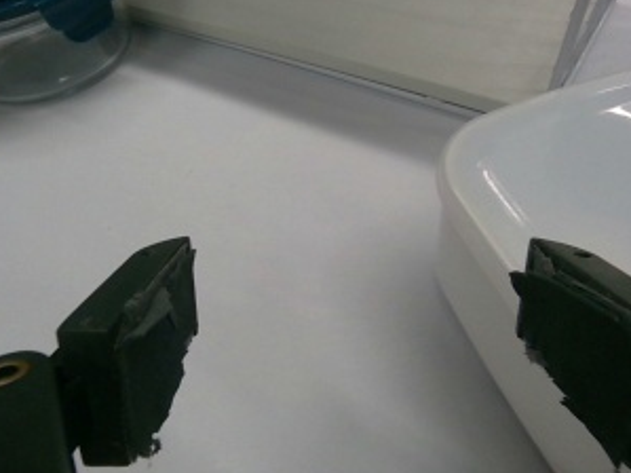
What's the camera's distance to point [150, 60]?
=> 33.5 centimeters
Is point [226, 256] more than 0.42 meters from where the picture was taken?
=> no
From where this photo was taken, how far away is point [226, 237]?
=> 22.1 centimeters
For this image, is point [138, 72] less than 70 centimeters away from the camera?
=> yes
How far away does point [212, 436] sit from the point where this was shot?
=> 16.5 centimeters
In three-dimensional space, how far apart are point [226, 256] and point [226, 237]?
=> 1.2 centimeters
